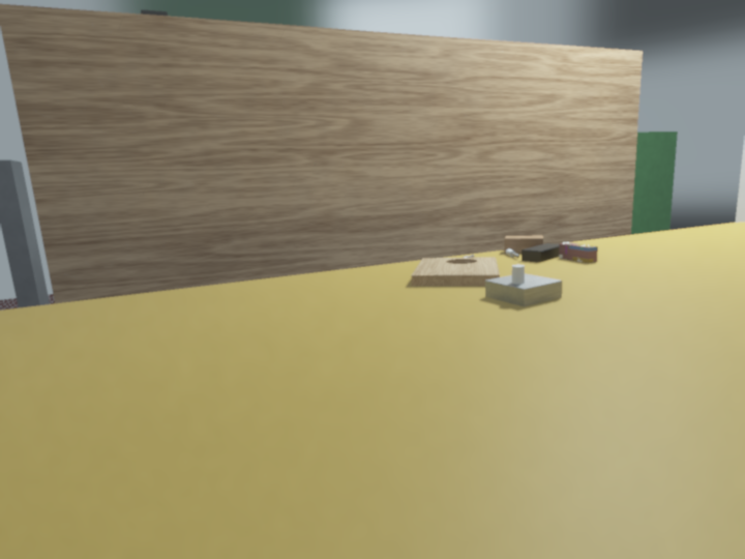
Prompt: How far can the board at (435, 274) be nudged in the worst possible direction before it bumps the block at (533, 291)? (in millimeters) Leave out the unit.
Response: 32

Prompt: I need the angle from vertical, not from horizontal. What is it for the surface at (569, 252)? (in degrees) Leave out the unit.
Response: 0

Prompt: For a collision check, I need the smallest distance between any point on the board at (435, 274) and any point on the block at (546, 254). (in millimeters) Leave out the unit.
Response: 69

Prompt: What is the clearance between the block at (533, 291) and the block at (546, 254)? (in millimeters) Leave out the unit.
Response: 205

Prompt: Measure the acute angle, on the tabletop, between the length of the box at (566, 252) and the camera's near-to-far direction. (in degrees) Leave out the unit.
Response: 21

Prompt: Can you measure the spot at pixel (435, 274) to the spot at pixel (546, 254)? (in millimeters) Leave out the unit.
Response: 267

